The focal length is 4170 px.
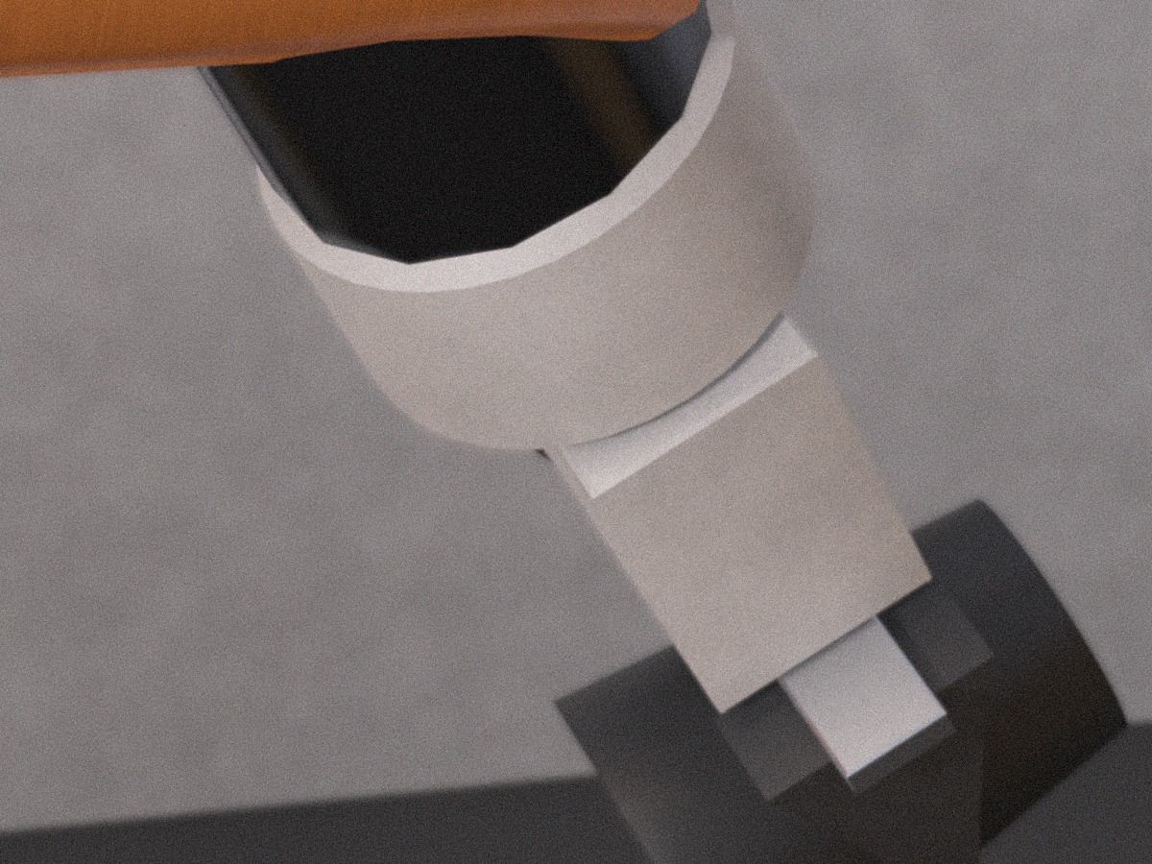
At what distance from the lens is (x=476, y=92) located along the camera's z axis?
0.54m

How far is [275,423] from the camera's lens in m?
3.24

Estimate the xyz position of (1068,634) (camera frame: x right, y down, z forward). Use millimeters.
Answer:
(81, 33, 684)

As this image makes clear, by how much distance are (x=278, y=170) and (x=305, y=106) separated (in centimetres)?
2.2

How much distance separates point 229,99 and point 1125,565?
9.789 ft

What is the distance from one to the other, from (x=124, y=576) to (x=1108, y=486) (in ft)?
2.70

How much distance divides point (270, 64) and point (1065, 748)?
8.74 inches

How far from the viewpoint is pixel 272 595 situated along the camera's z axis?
3286 millimetres

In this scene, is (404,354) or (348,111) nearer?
(348,111)

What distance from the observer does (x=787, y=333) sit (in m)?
0.59

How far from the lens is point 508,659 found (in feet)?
11.03

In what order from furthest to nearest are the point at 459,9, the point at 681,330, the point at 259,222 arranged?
the point at 259,222 → the point at 681,330 → the point at 459,9

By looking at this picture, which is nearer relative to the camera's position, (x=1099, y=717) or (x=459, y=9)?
(x=459, y=9)

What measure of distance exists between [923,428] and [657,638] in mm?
275

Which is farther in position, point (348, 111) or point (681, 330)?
point (681, 330)

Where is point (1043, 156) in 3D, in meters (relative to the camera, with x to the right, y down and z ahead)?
(0.373, -0.221, 3.334)

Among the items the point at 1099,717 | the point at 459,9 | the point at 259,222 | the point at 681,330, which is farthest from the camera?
the point at 259,222

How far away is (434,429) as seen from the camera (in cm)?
59.5

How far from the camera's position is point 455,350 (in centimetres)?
57.1

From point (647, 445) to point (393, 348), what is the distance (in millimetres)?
38

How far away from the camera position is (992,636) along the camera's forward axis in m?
0.68

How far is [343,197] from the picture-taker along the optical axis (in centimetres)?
55.3

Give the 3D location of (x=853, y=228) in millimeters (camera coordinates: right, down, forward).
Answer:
(221, -162, 3311)
